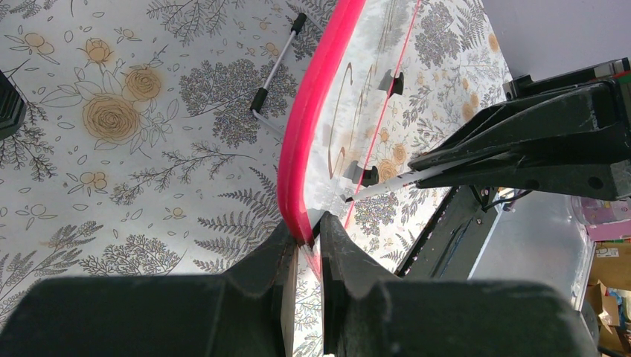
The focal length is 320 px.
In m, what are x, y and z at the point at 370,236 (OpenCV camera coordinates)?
(0.070, 0.071, 0.417)

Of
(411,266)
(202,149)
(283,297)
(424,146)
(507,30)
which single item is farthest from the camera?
(507,30)

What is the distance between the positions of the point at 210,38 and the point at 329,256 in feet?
0.966

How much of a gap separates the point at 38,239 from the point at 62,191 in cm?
3.6

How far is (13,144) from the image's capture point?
0.731 feet

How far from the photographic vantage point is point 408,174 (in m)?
0.242

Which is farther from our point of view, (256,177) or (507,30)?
(507,30)

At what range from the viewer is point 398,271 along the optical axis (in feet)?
1.447

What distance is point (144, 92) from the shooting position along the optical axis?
0.274 m

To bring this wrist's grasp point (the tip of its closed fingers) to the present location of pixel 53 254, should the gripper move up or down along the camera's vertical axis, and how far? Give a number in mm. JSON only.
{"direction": "down", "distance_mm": 34}

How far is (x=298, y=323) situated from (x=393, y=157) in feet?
0.833

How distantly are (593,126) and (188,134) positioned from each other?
29.0cm

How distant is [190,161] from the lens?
0.959 feet

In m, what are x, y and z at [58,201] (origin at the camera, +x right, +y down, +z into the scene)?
(-0.192, 0.015, 0.234)

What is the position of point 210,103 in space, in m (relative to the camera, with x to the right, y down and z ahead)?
(-0.102, -0.076, 0.308)

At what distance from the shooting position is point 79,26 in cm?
25.1

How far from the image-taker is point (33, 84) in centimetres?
23.2

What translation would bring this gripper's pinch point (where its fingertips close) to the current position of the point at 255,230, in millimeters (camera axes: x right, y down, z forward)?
(-60, 31, 174)

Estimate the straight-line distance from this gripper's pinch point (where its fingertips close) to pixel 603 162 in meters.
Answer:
0.154

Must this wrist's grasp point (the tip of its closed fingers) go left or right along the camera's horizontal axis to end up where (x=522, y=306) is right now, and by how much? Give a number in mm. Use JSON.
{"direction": "right", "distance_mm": 23}

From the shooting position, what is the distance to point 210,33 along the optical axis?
313mm

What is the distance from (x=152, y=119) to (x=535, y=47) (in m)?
0.836

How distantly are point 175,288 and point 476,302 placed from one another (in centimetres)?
3.1

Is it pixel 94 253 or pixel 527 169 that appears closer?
pixel 527 169

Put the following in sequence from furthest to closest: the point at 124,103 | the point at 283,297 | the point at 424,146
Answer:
the point at 424,146
the point at 124,103
the point at 283,297

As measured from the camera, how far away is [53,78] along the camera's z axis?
239mm

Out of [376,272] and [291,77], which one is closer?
[376,272]
